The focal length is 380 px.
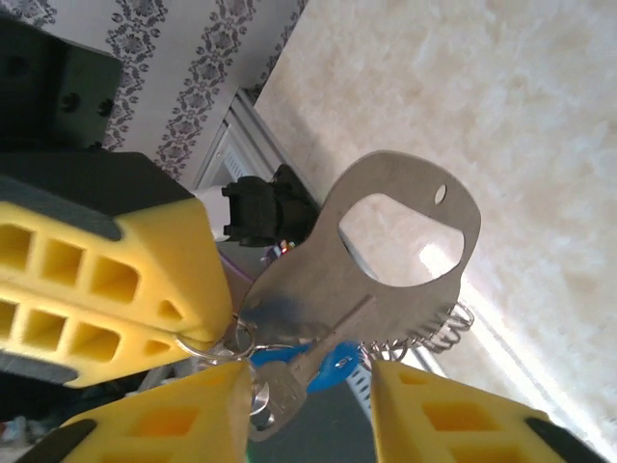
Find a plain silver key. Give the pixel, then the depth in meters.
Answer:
(289, 387), 0.116 meters

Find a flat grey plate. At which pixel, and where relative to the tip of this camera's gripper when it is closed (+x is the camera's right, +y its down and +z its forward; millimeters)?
(386,260), offset (97, -3, 384)

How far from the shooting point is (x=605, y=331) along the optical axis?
1.040ft

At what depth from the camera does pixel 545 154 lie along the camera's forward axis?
1.157ft

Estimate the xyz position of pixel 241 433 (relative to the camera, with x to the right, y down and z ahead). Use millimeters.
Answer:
(-16, 46, 88)

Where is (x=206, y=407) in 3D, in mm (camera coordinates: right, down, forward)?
(-18, 31, 68)

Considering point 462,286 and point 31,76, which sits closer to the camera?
point 31,76

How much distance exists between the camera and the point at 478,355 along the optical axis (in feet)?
1.29

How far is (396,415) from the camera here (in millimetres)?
70

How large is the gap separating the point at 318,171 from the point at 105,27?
37.6cm

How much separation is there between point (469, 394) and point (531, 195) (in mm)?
349

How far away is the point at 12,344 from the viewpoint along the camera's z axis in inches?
3.65

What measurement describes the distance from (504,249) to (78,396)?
3.01 meters

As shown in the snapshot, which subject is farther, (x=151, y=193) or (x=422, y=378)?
(x=151, y=193)

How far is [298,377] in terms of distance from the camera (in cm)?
11.9

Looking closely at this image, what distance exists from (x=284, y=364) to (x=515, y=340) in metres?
0.33

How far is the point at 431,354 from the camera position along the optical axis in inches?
16.94

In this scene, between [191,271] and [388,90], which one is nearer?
[191,271]

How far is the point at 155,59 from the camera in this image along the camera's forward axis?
615mm
